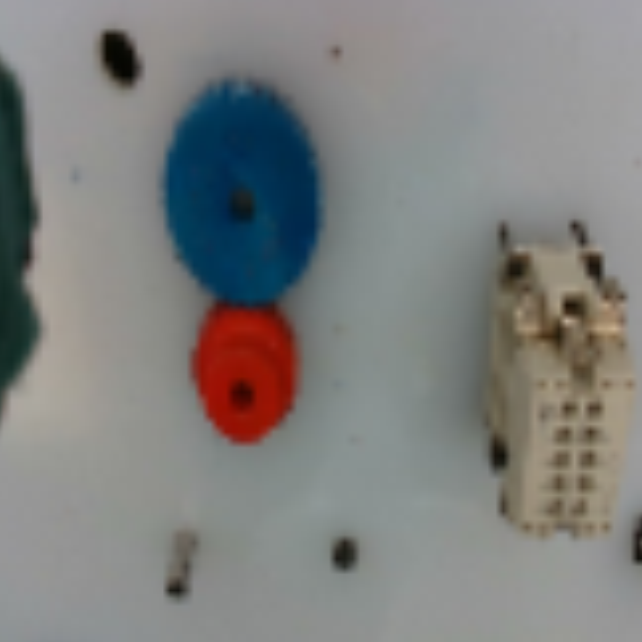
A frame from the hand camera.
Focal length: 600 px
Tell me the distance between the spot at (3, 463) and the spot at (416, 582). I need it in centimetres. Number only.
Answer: 29.6
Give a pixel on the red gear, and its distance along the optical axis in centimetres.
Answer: (241, 368), 29.9cm
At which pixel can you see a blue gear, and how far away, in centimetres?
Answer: (233, 186), 27.6cm
